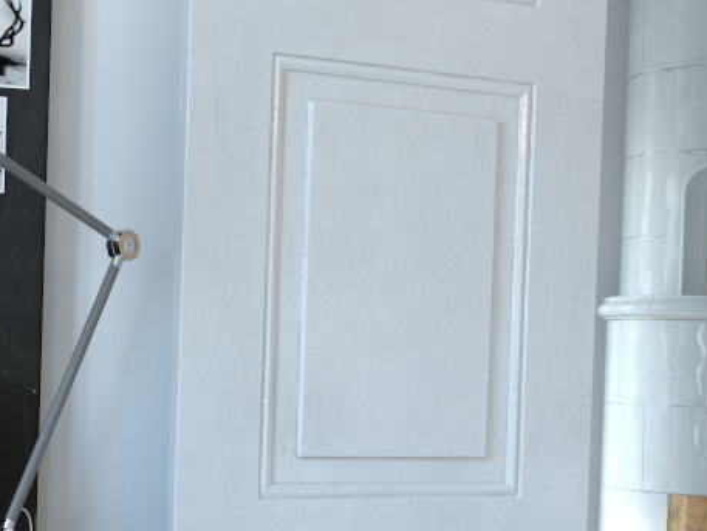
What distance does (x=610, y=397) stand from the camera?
17.5 ft

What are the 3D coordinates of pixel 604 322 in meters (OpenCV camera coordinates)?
(0.99, 0.23, 5.62)

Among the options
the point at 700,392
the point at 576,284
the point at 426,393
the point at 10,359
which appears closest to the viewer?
the point at 10,359

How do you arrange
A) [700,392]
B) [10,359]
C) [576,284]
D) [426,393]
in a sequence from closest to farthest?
[10,359] → [426,393] → [576,284] → [700,392]

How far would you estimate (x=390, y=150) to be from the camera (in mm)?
1970

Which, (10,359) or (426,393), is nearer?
(10,359)

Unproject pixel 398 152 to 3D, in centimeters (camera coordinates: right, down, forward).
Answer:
(6, -16, 197)

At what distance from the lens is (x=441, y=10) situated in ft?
6.62

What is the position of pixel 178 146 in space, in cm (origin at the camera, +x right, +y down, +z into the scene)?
(-23, -16, 185)

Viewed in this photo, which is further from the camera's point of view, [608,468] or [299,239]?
[608,468]

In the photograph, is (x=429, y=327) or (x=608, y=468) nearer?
(x=429, y=327)

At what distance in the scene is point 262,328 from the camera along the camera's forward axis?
1.86m

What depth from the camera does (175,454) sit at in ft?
5.90

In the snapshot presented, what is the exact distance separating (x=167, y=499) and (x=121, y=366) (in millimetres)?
237

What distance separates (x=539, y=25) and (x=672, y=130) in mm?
3280

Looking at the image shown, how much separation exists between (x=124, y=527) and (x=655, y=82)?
3.81m

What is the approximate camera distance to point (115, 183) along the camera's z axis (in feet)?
6.47

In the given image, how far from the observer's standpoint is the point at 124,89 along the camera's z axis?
1.98 meters

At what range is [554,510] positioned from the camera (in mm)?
2072

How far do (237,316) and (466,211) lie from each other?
39cm

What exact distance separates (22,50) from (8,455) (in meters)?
0.56

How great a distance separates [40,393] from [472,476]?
2.09ft

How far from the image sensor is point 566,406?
6.86 ft
